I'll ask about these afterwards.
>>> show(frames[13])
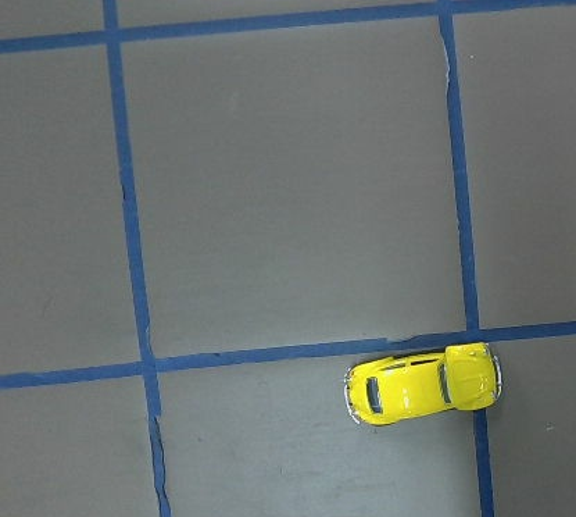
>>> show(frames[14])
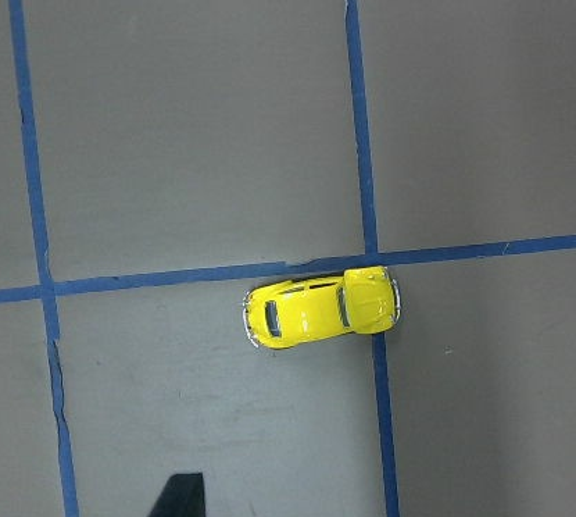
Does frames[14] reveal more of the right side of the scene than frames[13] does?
yes
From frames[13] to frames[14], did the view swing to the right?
yes
